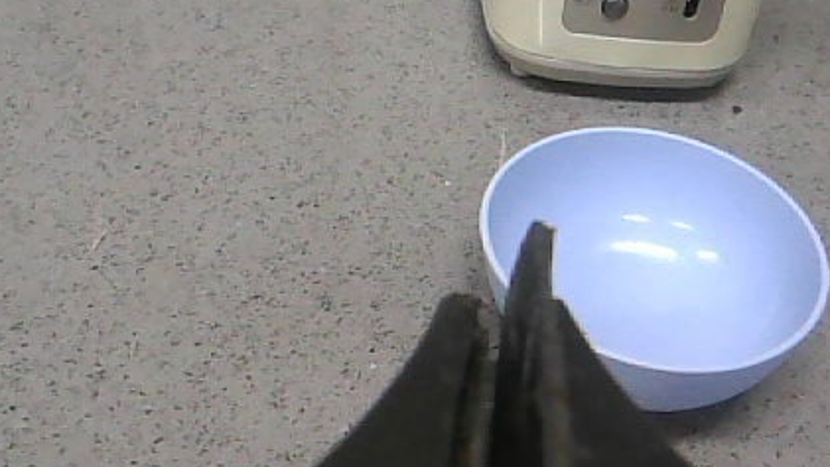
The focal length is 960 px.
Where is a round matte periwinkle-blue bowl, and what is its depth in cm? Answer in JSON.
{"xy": [653, 265], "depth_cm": 42.7}
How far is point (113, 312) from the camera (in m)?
0.38
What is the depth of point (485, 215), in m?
0.37
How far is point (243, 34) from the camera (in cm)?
55.3
